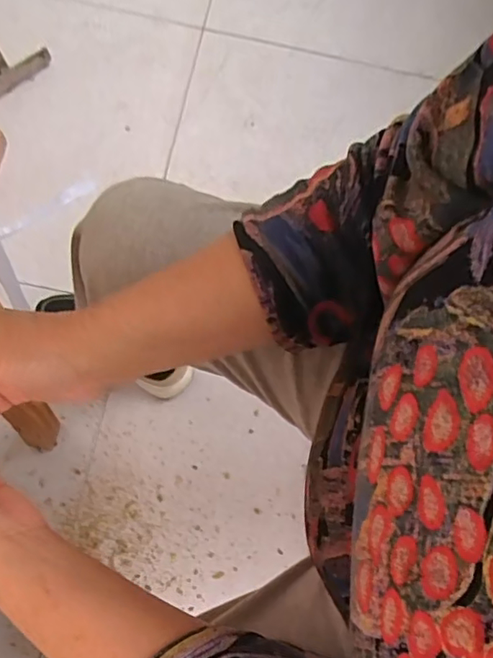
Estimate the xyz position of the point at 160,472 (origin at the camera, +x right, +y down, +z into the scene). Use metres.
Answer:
(-0.135, 0.230, 0.805)

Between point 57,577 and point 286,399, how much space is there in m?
0.256

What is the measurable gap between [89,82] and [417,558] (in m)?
1.186

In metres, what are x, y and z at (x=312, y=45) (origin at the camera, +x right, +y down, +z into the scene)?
(0.128, -0.529, 1.282)

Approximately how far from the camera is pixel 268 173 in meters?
1.129

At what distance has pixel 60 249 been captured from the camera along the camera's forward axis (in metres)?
1.052

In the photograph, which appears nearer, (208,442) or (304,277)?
(304,277)

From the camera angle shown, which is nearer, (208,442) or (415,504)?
(415,504)

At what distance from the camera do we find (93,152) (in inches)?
45.56

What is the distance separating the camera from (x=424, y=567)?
0.188m

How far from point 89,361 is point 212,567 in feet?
1.759

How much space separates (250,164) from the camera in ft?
3.714

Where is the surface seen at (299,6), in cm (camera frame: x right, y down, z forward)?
(10.4, -62.7, 135.4)

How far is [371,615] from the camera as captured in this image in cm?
19.8

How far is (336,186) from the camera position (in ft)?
1.115

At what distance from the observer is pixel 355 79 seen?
1.282 m

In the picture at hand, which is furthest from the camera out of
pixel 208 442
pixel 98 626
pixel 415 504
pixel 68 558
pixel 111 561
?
pixel 208 442

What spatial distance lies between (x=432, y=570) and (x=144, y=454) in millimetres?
680

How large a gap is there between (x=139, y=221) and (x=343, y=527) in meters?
0.256

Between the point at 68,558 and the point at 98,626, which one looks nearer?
the point at 98,626

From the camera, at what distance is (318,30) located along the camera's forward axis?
4.308 feet

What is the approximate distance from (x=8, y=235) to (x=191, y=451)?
0.492 meters

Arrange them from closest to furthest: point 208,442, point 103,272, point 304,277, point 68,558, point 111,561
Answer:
point 68,558
point 304,277
point 103,272
point 111,561
point 208,442
